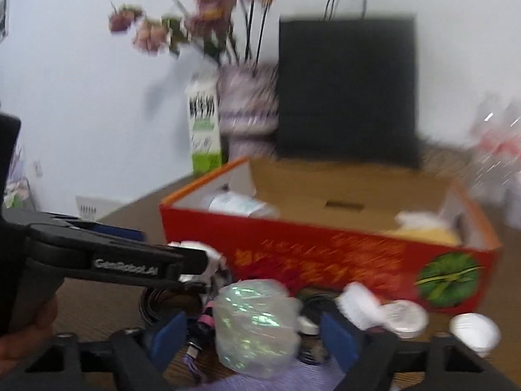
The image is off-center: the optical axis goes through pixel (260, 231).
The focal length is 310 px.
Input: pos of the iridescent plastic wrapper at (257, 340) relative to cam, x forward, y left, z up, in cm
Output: [18.0, -0.1, -5.9]
